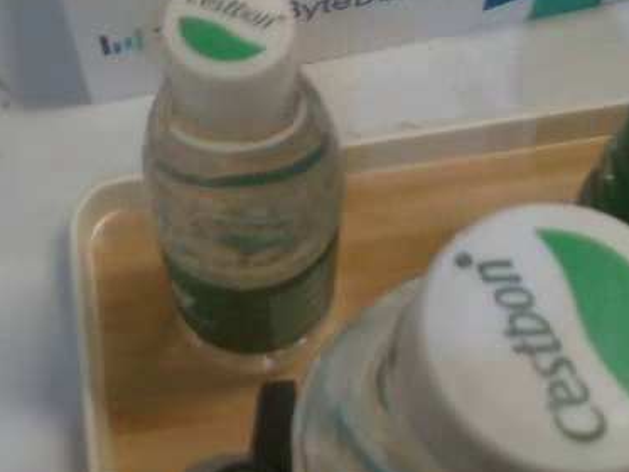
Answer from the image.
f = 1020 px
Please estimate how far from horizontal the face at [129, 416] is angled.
Approximately 1°.
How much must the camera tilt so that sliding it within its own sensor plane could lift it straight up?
Approximately 64°.
